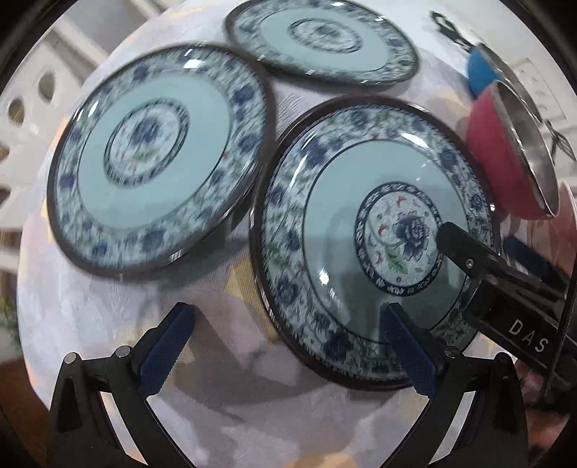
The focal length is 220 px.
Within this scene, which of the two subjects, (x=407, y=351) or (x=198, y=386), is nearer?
(x=407, y=351)

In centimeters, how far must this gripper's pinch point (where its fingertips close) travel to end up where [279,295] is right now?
3.2

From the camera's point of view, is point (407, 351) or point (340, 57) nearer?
point (407, 351)

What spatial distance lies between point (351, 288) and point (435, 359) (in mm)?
61

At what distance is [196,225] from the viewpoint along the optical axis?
10.0 cm

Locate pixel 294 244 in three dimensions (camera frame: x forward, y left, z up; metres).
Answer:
(0.110, -0.004, -0.001)

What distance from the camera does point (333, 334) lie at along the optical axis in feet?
0.34

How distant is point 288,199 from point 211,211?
0.04m

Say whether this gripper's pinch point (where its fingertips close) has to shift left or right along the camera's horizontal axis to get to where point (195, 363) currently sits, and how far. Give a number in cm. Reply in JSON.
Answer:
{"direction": "left", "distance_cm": 5.1}

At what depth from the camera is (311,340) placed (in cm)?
9.9

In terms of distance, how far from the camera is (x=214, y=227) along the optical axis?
0.09 m

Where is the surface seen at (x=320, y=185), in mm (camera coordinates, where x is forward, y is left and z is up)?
(116, -18, 30)

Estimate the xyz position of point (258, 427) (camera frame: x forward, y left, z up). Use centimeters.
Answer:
(10.2, 1.8, -11.6)

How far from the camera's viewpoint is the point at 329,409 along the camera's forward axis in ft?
0.35

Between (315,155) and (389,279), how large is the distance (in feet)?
0.26

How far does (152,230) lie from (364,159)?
12.8cm

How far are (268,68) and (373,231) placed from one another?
135 mm

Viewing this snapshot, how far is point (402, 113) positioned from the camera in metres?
0.11

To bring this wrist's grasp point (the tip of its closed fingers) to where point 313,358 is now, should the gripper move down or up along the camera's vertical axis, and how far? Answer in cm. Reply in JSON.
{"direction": "down", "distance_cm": 2.1}

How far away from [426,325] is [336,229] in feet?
0.28

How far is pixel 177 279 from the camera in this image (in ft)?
0.35

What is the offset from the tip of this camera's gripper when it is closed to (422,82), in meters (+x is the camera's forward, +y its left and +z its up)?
(0.008, -0.127, 0.184)

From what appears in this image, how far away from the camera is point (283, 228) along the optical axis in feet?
0.36

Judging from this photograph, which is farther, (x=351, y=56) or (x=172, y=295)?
(x=351, y=56)

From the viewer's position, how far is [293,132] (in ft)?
0.34

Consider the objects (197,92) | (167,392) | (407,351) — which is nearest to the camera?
(407,351)

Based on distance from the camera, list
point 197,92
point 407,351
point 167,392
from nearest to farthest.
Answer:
point 407,351 < point 167,392 < point 197,92
